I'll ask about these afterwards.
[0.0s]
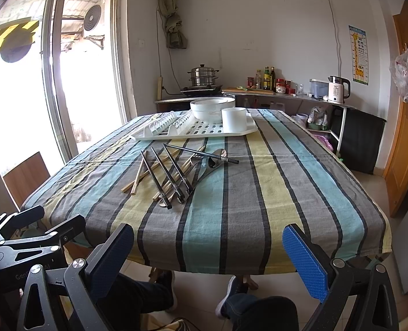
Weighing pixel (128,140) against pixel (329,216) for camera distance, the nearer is pixel (329,216).
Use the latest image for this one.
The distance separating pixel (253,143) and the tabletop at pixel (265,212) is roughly 24.4 cm.
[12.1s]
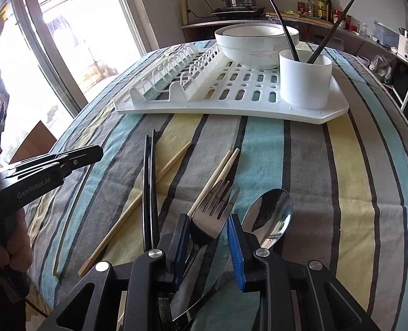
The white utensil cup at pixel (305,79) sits 15.3 cm from the camera.
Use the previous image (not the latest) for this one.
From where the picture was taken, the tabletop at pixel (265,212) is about 21.3 cm away.
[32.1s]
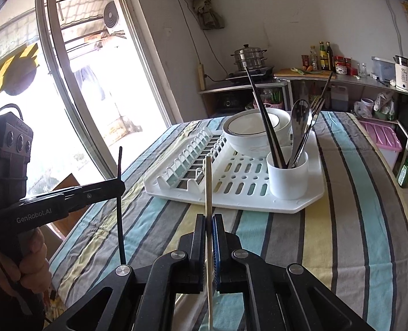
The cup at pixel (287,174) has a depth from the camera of 22.9 cm.
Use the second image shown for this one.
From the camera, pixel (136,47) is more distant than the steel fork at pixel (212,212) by 88.5 cm.
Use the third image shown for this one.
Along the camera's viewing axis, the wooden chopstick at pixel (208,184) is 12.6 cm out.
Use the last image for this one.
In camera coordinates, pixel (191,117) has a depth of 141.7 cm.
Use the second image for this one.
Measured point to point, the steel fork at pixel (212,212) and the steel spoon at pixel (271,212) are 4.4 cm apart.
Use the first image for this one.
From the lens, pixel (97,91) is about 145.0 cm away.
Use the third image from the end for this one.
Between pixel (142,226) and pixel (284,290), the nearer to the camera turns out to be pixel (142,226).
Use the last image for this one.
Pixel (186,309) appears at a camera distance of 16.8 cm.
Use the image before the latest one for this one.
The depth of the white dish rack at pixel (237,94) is 23.2 cm.
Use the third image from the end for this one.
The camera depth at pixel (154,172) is 33.1 cm.
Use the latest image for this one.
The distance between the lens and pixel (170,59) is 113.6 cm.
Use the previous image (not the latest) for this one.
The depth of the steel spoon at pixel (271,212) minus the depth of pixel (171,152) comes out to -7.7 cm.
